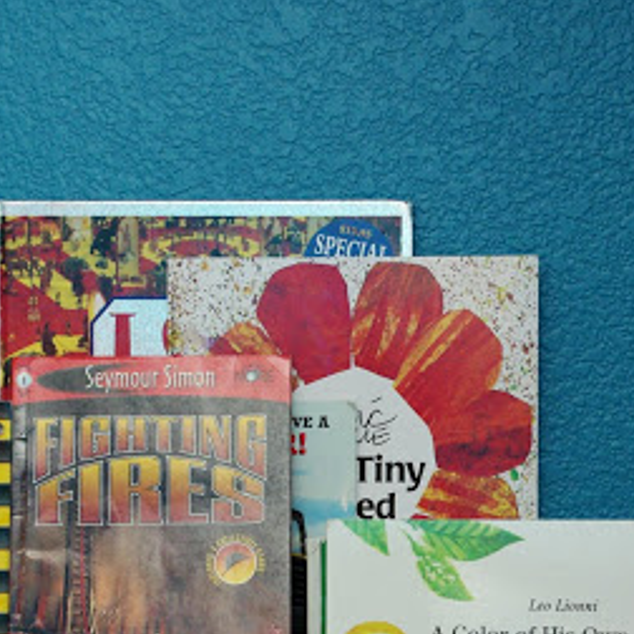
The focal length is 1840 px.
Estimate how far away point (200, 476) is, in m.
0.970
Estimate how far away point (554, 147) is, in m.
1.019
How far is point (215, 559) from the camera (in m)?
0.968
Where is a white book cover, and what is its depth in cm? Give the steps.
Location: (393, 366)
Edges: (169, 260), (537, 441)
Apparent size = √((537 − 169)² + (441 − 260)²) = 410 px
Physical size ≈ 22.3 cm
Distance = focal length × physical size / apparent size = 1840 × 22.3 / 410 = 100.1 cm
